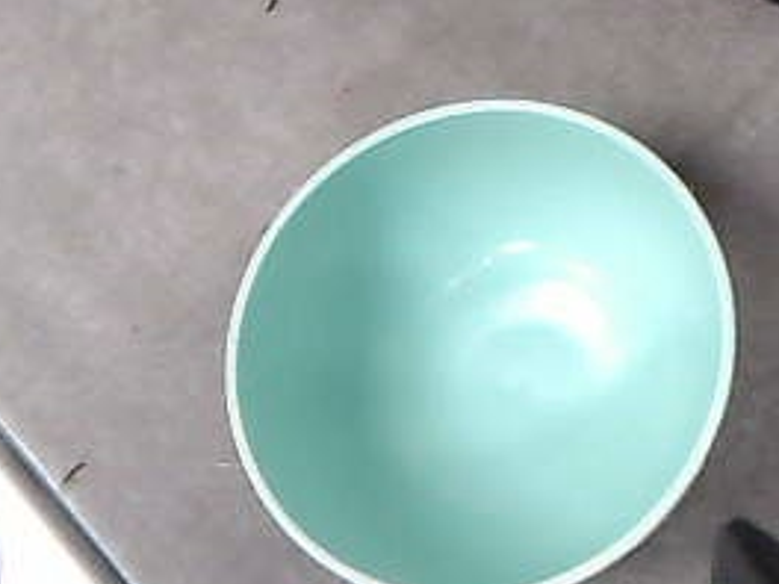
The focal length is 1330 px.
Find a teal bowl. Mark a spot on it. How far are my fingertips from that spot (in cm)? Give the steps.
Where the fingertips would meet: pixel (364, 568), depth: about 12.3 cm
Teal bowl: pixel (485, 334), depth: about 36.0 cm
Forward = object depth - fingertip depth = 36.0 - 12.3 = 23.7 cm
Right of the fingertips: about 3.5 cm
Down from the fingertips: about -0.6 cm
Distance = sqrt(forward^2 + right^2 + down^2) = sqrt(23.7^2 + 3.5^2 + (-0.6)^2) = 24.0 cm
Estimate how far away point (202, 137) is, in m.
0.421
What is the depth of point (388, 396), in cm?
35.7
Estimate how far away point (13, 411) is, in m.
0.411
